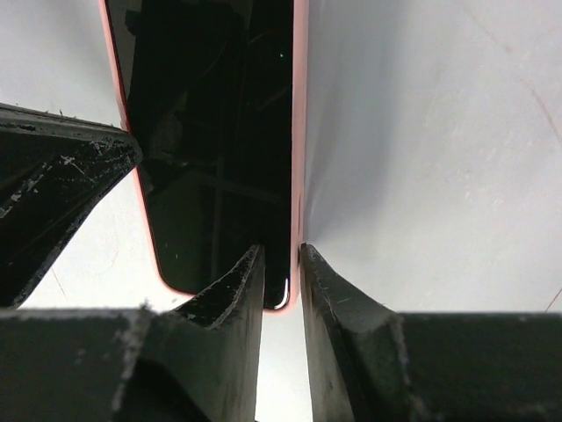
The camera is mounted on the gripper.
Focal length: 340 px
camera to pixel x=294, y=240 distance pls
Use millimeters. 152 millimeters.
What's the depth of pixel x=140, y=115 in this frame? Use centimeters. 14.7 centimeters.
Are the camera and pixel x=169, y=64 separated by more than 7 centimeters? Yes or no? Yes.
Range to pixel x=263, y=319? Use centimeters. 18.9 centimeters.
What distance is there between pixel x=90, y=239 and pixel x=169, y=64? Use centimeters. 12.6 centimeters.
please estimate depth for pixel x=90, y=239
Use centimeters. 20.8 centimeters.
